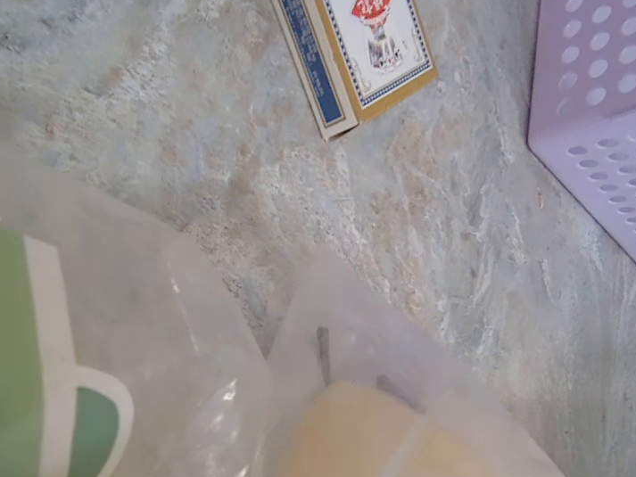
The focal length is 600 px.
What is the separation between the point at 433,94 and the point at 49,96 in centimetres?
18.4

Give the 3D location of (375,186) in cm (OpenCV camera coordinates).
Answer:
(2.2, -1.8, 25.8)

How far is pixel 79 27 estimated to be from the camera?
0.578ft

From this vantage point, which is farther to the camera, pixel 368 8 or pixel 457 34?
pixel 457 34

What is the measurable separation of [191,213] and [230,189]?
0.018 meters

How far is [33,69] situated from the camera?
0.539ft

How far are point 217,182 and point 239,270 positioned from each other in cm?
2.8

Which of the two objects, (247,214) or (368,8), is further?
(368,8)

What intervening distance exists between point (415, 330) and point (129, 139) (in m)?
0.144

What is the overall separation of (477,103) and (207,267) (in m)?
0.191

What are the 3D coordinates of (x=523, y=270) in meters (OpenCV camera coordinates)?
(0.111, 0.020, 0.340)

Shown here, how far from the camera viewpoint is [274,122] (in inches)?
8.77

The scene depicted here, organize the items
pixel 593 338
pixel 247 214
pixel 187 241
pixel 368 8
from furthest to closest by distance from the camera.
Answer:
1. pixel 593 338
2. pixel 368 8
3. pixel 247 214
4. pixel 187 241

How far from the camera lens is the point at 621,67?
1.076ft

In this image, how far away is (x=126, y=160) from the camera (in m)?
0.179

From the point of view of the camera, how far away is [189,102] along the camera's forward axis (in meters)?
0.198

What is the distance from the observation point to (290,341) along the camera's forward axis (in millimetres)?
208

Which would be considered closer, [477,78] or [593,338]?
[477,78]

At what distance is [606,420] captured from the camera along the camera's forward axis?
39.4cm

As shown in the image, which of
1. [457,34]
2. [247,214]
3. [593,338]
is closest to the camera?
[247,214]

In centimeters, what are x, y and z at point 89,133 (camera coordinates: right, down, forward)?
(-6.5, -2.6, 17.2)

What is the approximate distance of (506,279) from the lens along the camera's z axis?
32.5 cm
